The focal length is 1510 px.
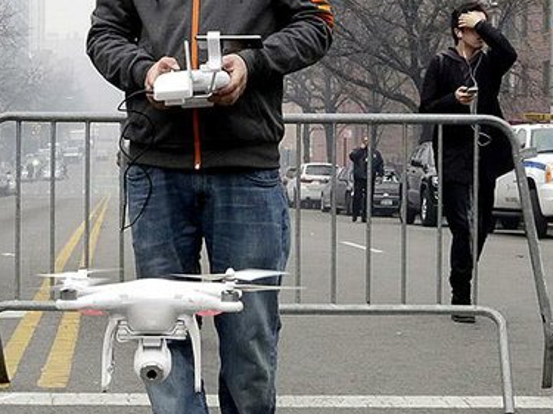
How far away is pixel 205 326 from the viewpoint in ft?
29.4

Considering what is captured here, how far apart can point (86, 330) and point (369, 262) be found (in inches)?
85.4

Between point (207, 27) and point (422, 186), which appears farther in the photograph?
point (422, 186)

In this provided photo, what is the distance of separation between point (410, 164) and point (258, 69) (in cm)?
520

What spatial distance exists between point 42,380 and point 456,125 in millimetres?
2567

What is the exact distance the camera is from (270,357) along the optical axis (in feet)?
15.1

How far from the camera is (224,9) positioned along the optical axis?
443 centimetres

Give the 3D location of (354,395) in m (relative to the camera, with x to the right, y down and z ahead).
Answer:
(0.35, 0.85, 6.91)

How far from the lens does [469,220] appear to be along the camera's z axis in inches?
358

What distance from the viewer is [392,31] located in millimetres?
42481

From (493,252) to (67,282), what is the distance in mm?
13326

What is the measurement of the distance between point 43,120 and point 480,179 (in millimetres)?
2720

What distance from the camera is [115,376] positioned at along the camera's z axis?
7.30 meters

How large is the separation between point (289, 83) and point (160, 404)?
57582mm

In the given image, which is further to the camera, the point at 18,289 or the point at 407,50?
the point at 407,50

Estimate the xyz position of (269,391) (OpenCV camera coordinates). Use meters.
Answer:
(-0.02, 0.56, 4.58)

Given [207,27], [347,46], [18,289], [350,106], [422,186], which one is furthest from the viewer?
[350,106]

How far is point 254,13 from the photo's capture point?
447cm

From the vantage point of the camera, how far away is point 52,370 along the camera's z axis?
7520mm

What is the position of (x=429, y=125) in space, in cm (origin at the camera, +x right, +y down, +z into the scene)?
(82, -43, 810)

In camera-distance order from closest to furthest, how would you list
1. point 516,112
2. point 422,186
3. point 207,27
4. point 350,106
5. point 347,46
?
point 207,27 → point 422,186 → point 347,46 → point 516,112 → point 350,106

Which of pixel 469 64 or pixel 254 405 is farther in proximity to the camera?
pixel 469 64

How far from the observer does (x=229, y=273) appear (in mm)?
4028
